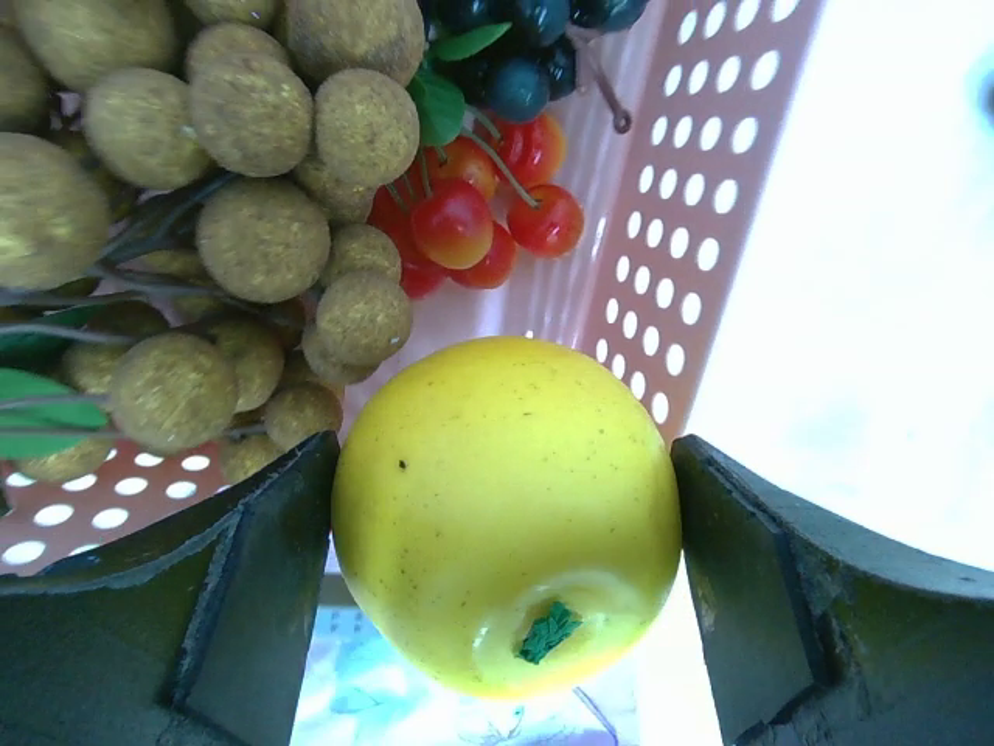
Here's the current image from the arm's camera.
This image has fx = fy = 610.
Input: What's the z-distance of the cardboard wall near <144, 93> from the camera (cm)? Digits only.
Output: cardboard wall not found
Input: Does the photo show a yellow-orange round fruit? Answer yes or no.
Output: yes
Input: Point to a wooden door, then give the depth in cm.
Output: wooden door not visible
